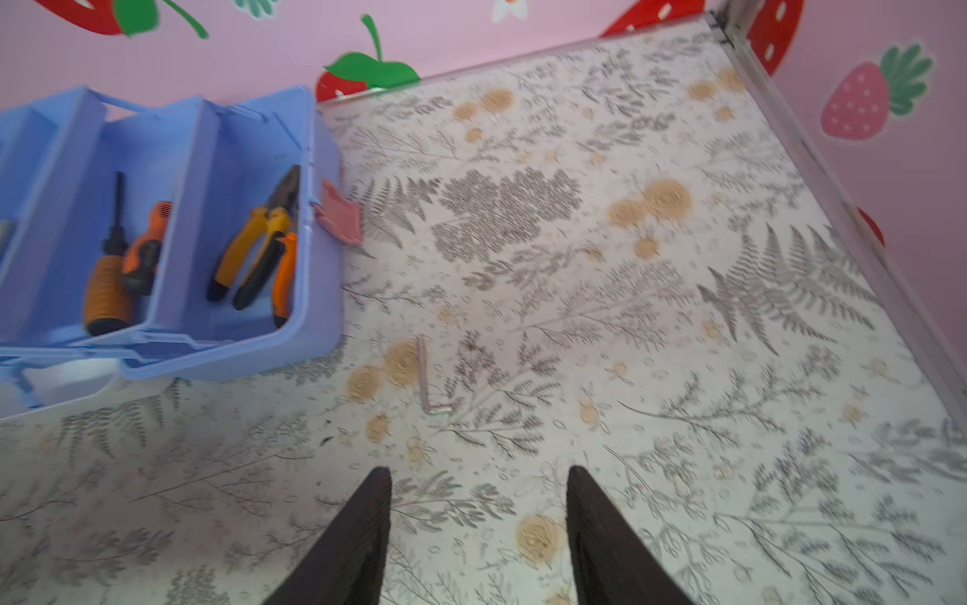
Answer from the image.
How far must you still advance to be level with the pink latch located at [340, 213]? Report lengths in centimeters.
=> ~28.3 centimeters
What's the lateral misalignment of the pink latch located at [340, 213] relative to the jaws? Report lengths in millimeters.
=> left by 135 millimeters
